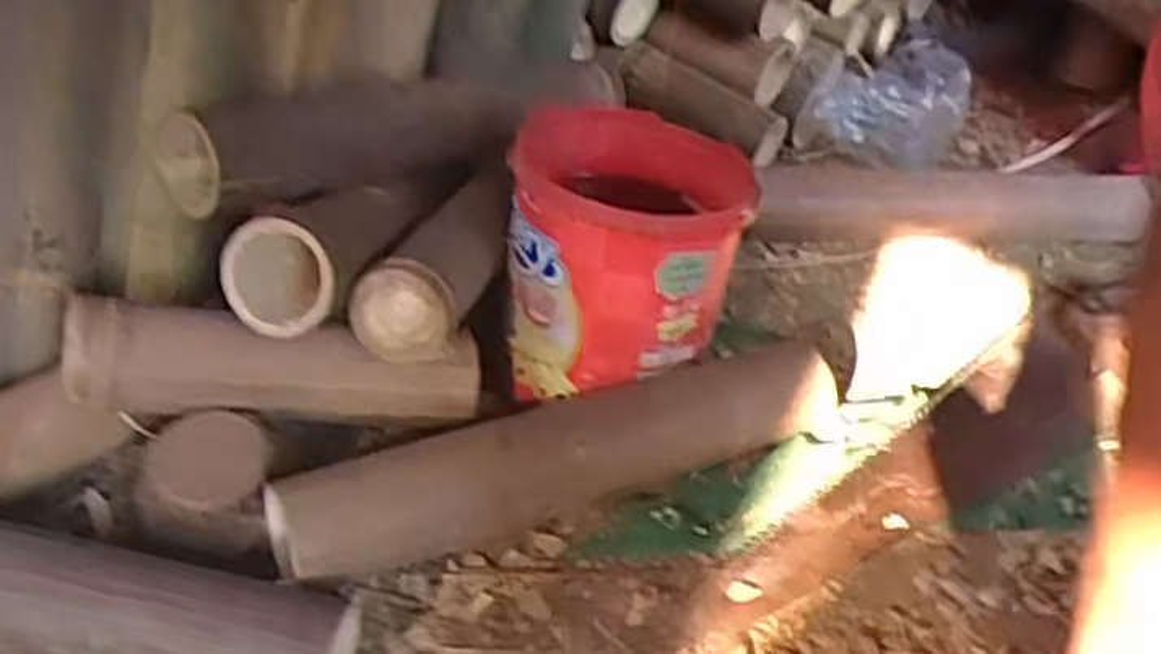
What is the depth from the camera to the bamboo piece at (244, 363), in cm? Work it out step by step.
Edge pixels: (63, 350), (480, 392)
Physical size across the view ≈ 22.5 cm
Apparent size = sqrt((480 - 63)^2 + (392 - 350)^2) = 419 px
Focal length ≈ 1140 px
Depth = focal length * physical size / apparent size = 1140 * 22.5 / 419 = 61.2 cm
